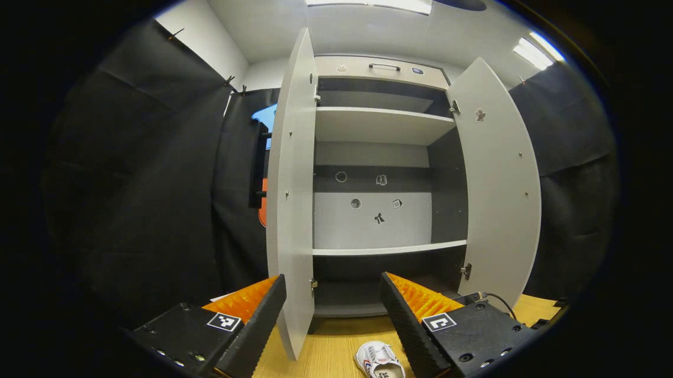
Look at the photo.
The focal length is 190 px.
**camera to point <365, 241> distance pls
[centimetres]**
70.4 centimetres

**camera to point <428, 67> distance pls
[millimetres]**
538 millimetres

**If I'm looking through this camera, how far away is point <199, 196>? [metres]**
0.692 metres

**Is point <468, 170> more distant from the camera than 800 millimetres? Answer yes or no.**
no

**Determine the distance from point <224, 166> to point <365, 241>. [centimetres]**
77.8 centimetres

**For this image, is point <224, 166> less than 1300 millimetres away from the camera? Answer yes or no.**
yes

